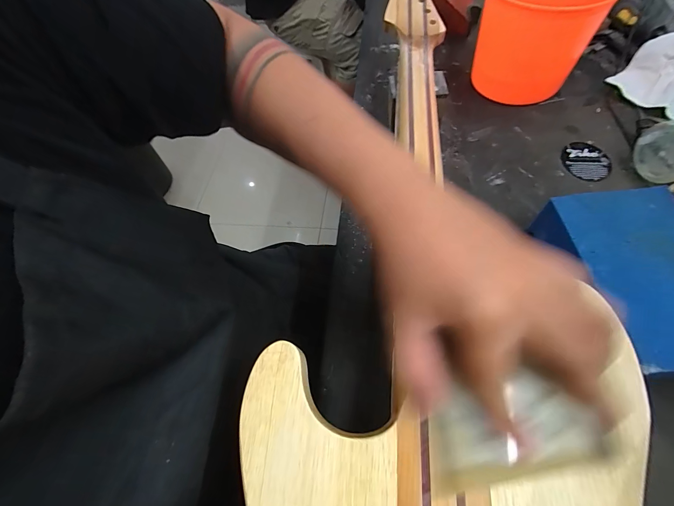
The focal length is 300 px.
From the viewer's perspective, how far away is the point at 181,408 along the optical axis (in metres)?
0.22

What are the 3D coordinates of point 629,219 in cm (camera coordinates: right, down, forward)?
(26.3, -3.0, 27.3)

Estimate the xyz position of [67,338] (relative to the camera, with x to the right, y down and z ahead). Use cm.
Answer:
(-12.5, 4.0, 14.1)

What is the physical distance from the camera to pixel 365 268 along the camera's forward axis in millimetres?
338

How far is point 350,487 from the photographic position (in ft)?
0.63

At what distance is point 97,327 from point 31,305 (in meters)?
0.03

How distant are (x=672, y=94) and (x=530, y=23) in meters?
0.23

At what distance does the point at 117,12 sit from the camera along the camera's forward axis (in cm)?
19.7

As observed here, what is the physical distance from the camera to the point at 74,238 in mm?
172

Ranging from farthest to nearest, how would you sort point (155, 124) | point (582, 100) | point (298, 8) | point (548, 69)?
point (298, 8) → point (582, 100) → point (548, 69) → point (155, 124)

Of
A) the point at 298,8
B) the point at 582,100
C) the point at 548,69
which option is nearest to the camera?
the point at 548,69

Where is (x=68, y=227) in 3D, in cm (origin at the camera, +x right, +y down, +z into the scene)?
(-15.1, -1.4, 17.1)

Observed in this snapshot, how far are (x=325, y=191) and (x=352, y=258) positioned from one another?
0.93m

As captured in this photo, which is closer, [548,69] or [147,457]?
[147,457]

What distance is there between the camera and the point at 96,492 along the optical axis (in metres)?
0.18

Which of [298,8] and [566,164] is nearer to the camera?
[566,164]

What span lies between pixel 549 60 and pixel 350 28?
86.9 cm

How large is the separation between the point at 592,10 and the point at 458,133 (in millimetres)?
172

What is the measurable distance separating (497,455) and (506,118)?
41.6 centimetres

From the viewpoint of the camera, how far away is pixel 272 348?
9.16 inches

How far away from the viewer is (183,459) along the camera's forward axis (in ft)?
0.71

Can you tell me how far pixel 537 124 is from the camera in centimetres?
41.9

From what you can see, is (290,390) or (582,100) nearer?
(290,390)
